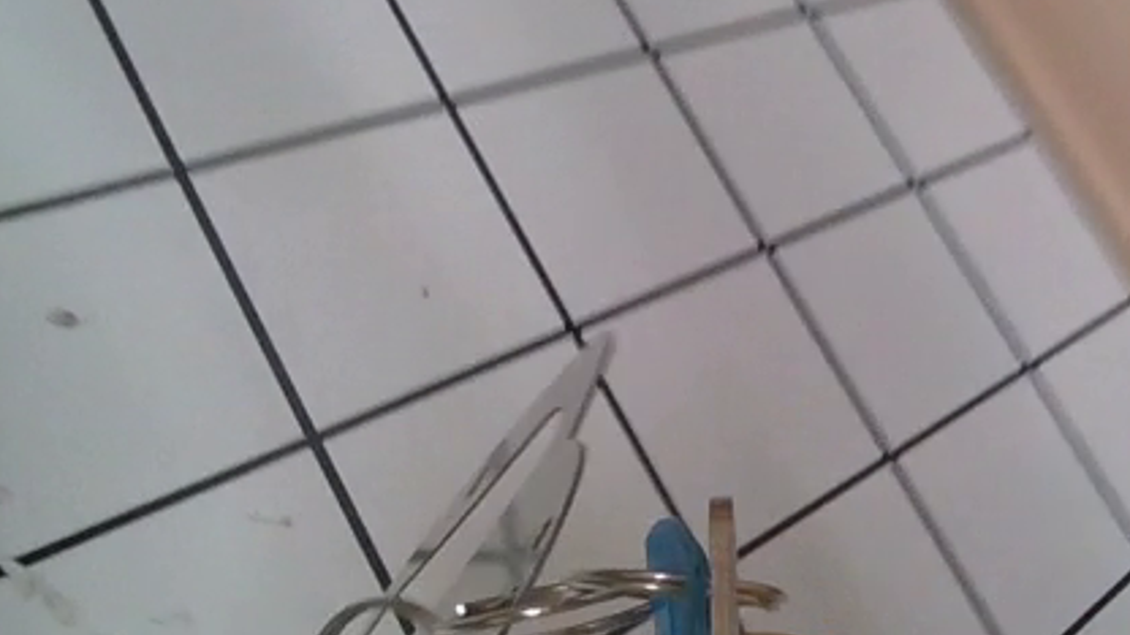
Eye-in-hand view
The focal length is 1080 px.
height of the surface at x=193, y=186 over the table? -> around 0.000 metres
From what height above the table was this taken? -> around 0.334 metres
